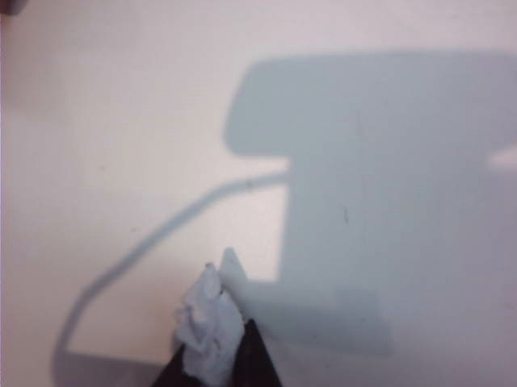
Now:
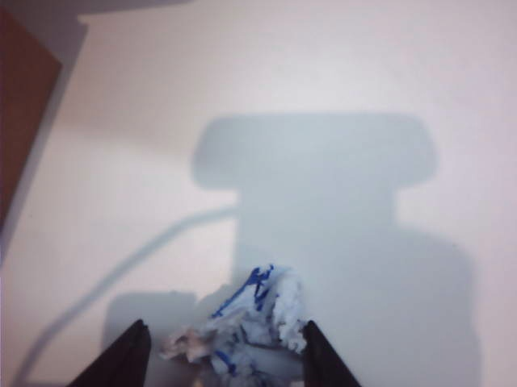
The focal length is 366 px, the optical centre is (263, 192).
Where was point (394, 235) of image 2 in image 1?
out of view
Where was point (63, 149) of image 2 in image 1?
out of view
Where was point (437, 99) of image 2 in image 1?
out of view
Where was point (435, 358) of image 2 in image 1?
out of view
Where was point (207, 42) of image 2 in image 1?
out of view
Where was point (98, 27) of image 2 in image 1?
out of view
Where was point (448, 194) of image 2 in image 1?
out of view
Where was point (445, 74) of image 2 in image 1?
out of view
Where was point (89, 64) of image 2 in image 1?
out of view
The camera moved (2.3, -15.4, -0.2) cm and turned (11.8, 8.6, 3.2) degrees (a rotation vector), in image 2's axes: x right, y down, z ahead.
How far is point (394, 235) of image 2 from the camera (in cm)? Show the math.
Same point in image 1: out of view, so can't triangulate
Depth ≈ 12.5 cm
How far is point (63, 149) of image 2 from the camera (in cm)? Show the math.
Same point in image 1: out of view, so can't triangulate
Depth ≈ 13.4 cm
